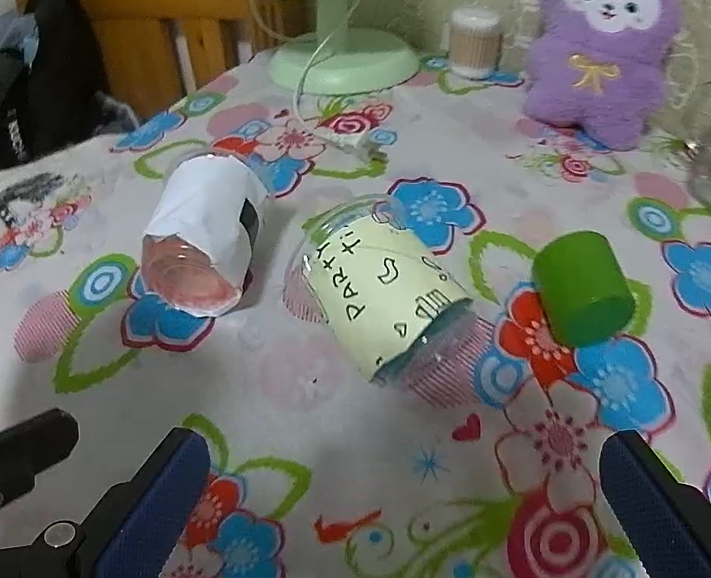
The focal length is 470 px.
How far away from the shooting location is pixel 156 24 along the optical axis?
69.2 centimetres

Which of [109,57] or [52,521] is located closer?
[52,521]

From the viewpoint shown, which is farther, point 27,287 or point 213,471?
point 27,287

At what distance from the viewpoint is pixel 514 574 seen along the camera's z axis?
170mm

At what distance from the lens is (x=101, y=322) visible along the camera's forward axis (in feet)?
0.897

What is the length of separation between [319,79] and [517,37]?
0.231 metres

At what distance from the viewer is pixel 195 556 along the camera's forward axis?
0.182 metres

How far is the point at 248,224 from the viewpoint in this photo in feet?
0.872

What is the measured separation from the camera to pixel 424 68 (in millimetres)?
499

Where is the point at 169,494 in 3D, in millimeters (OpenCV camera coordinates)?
(-41, 43, 89)

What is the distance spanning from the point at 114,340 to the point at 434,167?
0.872 ft

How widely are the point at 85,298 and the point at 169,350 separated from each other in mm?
89

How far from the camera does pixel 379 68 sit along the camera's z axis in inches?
18.04

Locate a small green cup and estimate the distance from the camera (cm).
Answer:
[578, 286], 22.3 cm

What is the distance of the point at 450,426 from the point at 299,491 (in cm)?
8.0

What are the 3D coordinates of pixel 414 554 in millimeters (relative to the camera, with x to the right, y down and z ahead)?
(23, 116, 181)

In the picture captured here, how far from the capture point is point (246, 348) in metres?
0.257

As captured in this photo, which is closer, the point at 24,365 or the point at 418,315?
the point at 418,315
